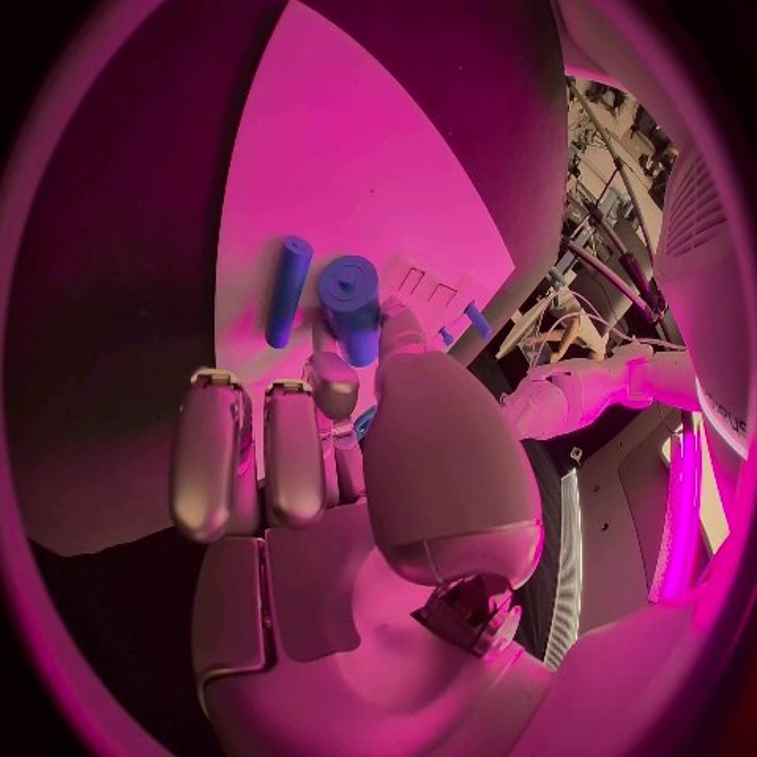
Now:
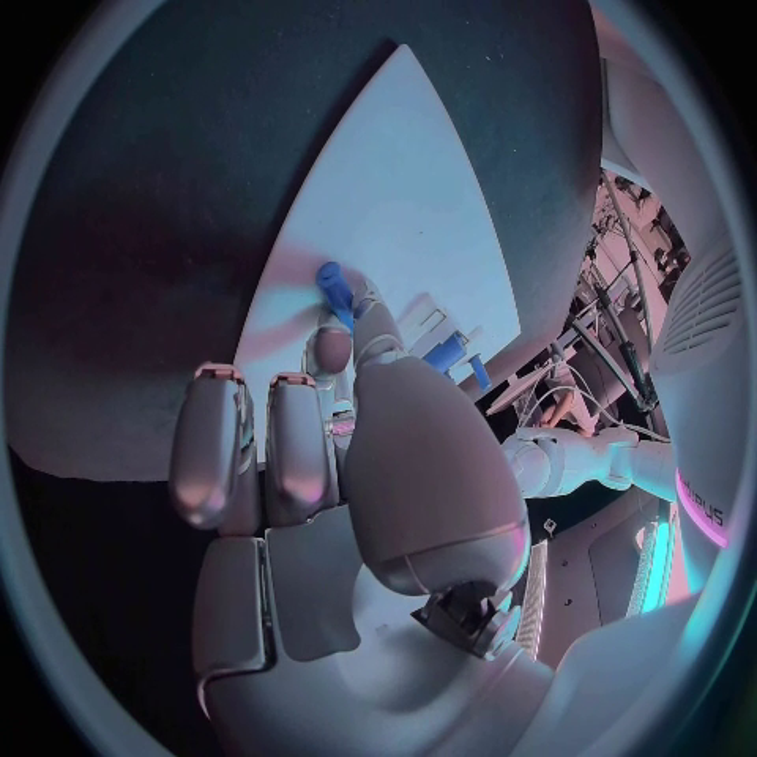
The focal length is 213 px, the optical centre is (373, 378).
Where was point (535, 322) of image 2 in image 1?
[528, 253]
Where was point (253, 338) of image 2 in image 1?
[227, 360]
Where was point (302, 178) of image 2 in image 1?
[224, 184]
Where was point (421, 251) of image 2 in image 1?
[380, 210]
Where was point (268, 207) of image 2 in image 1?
[200, 227]
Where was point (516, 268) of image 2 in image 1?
[494, 200]
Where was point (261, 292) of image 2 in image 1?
[219, 314]
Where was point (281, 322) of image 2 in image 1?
[250, 335]
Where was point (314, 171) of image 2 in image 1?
[233, 170]
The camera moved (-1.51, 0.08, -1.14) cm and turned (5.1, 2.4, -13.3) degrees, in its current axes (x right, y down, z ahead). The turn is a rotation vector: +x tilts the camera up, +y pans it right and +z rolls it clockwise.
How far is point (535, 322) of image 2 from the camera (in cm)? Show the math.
Same point in image 1: (528, 253)
Lens distortion: too large to triangulate
Estimated depth ≈ 33.7 cm
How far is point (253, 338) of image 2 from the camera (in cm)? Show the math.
Same point in image 1: (227, 360)
Lens distortion: too large to triangulate
Estimated depth ≈ 12.4 cm
